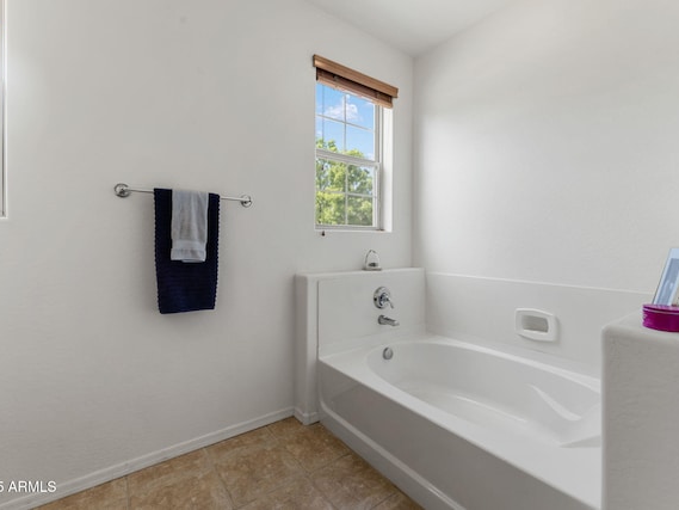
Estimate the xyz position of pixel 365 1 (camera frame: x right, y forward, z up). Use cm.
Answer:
(18, 214, 163)

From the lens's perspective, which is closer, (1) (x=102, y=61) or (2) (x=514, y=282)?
(1) (x=102, y=61)

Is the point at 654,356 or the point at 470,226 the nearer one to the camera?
the point at 654,356

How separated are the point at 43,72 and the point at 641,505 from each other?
8.08 ft

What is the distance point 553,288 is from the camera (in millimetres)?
1884

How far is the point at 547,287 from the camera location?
1.91 m

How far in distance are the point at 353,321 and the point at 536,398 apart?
1130mm

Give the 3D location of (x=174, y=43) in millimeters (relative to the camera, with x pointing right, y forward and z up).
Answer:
(-837, 1735, 1079)

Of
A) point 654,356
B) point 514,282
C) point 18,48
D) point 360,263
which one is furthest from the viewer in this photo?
point 360,263

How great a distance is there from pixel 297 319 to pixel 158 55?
1.60m

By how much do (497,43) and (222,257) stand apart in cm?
222

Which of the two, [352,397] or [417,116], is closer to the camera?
[352,397]

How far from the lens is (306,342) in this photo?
204 centimetres

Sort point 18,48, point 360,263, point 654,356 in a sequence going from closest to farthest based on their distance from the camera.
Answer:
point 654,356, point 18,48, point 360,263

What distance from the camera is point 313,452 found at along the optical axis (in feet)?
5.74

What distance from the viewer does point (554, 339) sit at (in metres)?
1.86

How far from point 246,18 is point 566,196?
6.88ft

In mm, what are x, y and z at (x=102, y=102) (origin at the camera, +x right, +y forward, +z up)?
(-1082, 1566, 698)

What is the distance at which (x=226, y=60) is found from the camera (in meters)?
1.89

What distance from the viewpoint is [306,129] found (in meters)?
2.18

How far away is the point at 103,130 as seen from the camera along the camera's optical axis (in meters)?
1.57

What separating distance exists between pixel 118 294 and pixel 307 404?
1.19 metres

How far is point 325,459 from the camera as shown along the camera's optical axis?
5.54 feet
